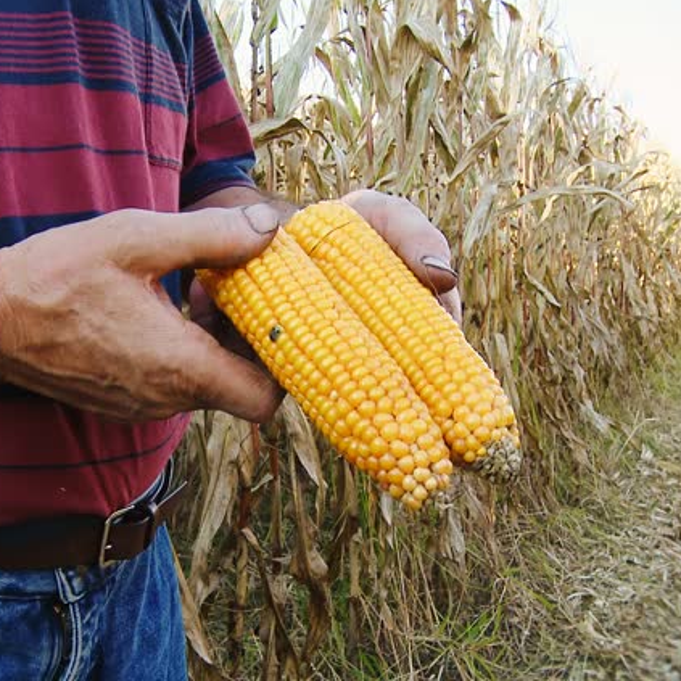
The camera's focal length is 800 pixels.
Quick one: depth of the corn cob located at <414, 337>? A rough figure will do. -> Approximately 41 centimetres.
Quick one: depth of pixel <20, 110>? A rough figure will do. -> Approximately 38 centimetres.
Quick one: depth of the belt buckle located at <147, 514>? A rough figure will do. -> Approximately 45 centimetres.
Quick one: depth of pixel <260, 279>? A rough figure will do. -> Approximately 41 centimetres.
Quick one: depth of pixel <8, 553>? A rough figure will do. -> Approximately 38 centimetres.
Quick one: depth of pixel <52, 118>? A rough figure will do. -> Approximately 39 centimetres.
